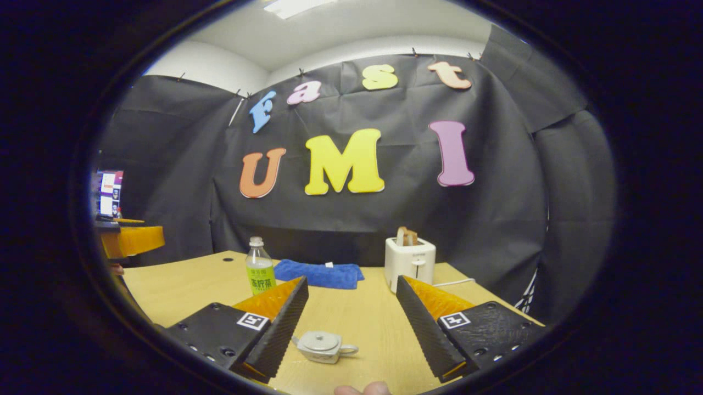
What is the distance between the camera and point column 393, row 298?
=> 41.1 centimetres
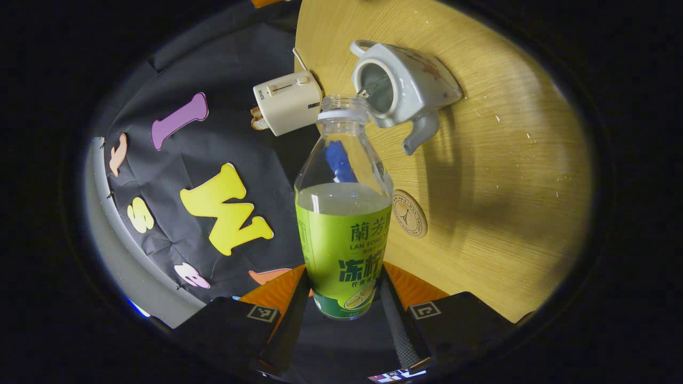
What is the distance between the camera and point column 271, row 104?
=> 28.2 centimetres
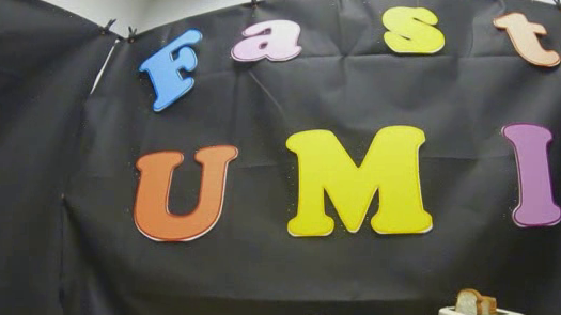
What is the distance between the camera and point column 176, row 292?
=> 71.5 centimetres
